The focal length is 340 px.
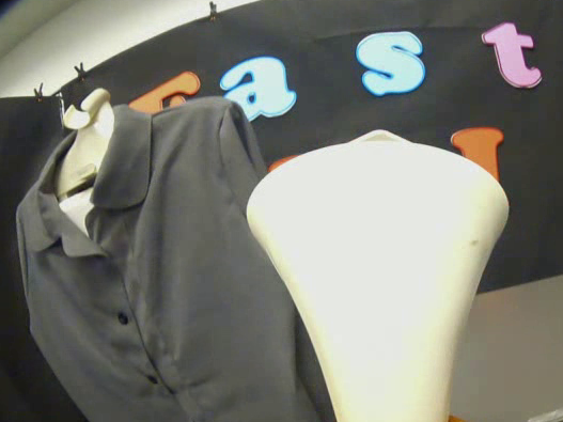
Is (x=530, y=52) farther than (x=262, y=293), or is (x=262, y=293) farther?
(x=530, y=52)

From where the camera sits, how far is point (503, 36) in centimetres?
85.1

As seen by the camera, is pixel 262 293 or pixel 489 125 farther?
pixel 489 125

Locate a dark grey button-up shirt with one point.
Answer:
[156,310]

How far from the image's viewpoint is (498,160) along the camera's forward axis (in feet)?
2.979

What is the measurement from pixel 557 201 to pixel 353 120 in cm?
74.9

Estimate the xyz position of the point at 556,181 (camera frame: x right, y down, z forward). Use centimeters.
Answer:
(88.2, -16.2, 87.8)

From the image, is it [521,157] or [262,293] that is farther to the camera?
[521,157]

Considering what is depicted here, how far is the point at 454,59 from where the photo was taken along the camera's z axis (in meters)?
0.891

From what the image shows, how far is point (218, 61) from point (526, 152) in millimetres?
1029

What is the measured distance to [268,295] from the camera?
12.80 inches

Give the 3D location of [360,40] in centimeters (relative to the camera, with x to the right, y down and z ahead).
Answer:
(18.3, -61.6, 92.3)

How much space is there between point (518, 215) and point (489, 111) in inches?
16.00

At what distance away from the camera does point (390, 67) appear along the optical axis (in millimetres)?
923

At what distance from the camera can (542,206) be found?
2.951 feet

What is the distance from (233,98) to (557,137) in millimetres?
1046

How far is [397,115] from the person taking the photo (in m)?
0.942

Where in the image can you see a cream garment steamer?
(381, 310)

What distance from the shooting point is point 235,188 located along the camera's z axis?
0.337 meters
